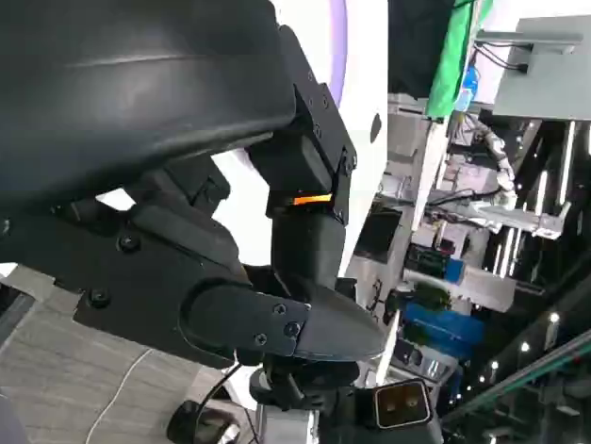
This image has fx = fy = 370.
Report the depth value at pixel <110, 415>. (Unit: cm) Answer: 141.3 cm
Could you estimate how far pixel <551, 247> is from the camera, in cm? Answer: 464.6 cm
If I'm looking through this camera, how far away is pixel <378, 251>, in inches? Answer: 113.5 in
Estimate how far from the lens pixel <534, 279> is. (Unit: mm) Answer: 4704 mm
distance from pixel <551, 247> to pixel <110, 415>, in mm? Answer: 5147 mm
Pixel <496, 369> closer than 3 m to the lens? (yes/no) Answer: No
